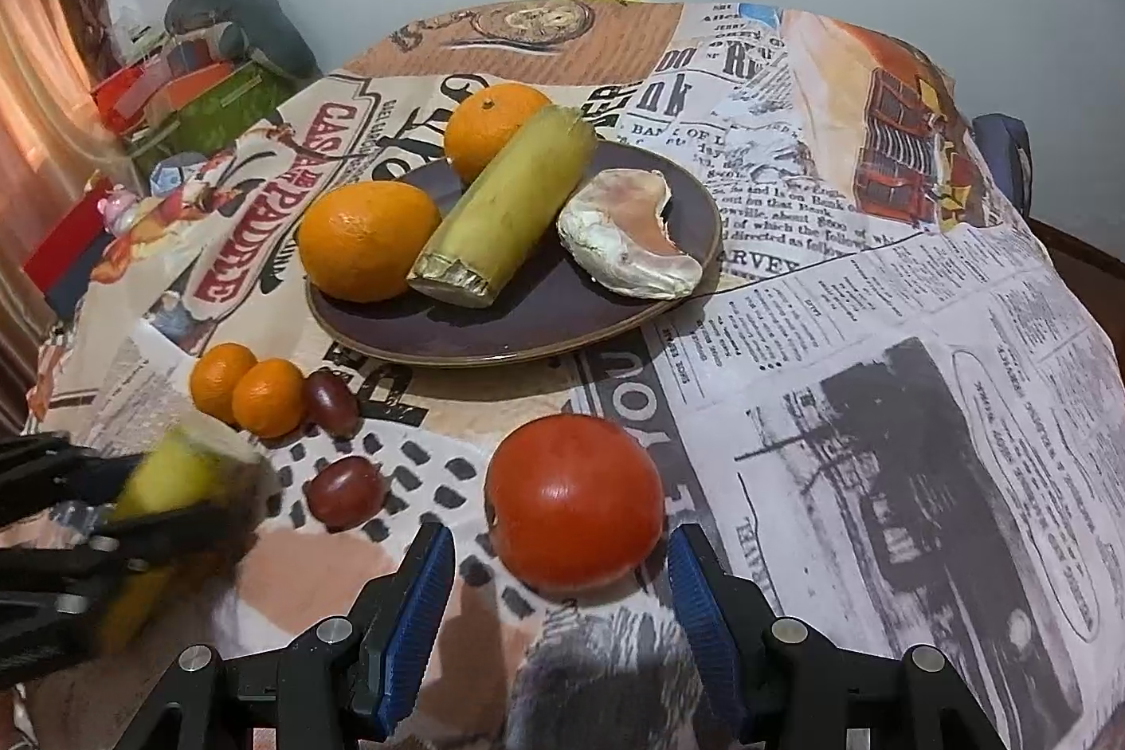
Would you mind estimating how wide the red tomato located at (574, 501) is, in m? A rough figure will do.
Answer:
About 0.05 metres
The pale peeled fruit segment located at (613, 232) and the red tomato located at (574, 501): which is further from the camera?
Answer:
The pale peeled fruit segment
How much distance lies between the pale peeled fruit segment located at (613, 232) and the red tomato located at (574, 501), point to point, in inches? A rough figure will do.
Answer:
About 4 inches
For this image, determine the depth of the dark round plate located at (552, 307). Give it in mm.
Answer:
About 189 millimetres
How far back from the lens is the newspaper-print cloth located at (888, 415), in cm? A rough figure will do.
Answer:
About 15 centimetres
